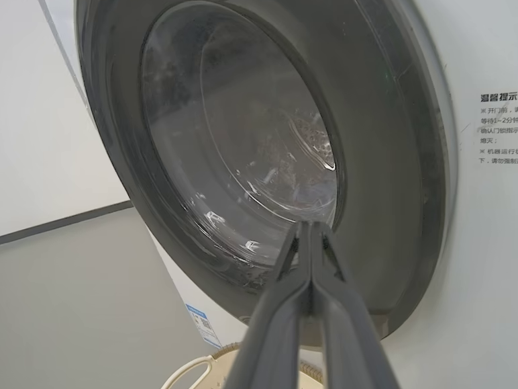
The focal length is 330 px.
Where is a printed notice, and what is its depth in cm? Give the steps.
Position in the image: (507, 123)
Opposite edges: (506, 166), (508, 90)
Size in the image = sqrt((508 - 506)**2 + (166 - 90)**2) = 76 px
Real size ~ 4.6 cm
Depth = focal length * real size / size in the image = 330 * 4.6 / 76 = 20.0 cm
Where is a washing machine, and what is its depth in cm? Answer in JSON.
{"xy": [329, 72], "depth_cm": 19.5}
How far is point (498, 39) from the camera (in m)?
0.173
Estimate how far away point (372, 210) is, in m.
0.224
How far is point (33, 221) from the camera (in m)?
1.467
